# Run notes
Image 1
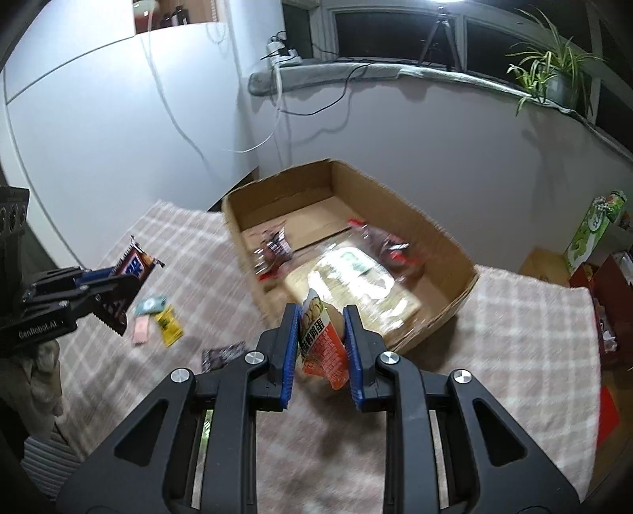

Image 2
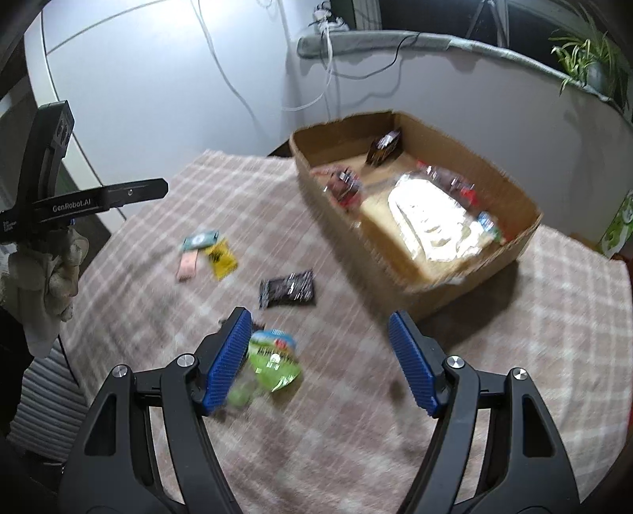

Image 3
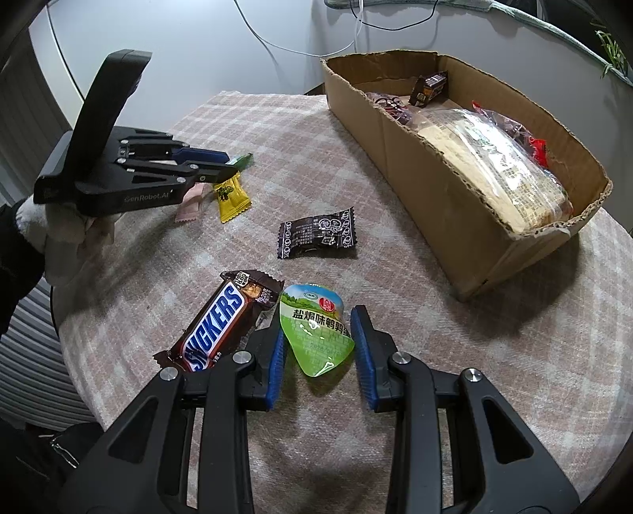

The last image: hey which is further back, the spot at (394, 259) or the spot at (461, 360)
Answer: The spot at (394, 259).
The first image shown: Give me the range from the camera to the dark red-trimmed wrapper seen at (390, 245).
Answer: 0.230 m.
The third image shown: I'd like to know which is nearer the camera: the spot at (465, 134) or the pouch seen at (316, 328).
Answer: The pouch seen at (316, 328).
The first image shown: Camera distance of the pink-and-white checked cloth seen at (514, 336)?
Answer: 0.179 m.
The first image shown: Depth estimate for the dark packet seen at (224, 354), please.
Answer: 0.199 m.
